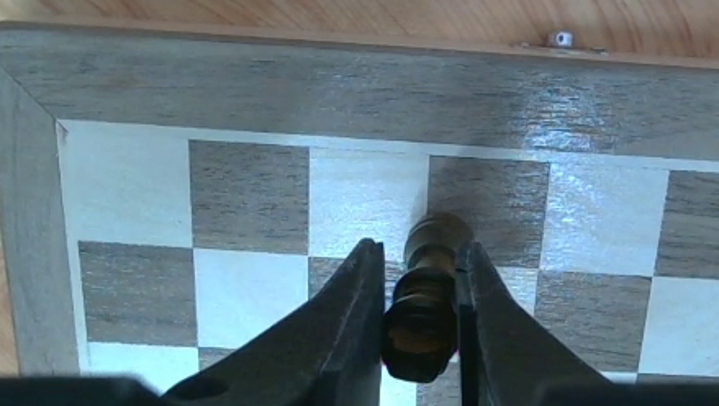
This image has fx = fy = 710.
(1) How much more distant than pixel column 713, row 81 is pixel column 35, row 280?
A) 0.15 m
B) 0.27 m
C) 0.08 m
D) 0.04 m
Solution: D)
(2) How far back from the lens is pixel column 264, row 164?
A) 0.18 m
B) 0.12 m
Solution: A)
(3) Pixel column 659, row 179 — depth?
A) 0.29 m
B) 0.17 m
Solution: B)
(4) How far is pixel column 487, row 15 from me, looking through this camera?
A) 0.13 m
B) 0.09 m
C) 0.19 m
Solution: C)
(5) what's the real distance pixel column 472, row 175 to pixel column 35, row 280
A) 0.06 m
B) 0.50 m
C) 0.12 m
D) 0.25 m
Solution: C)
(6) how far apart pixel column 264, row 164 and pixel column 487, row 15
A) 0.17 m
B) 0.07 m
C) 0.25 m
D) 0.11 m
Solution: B)
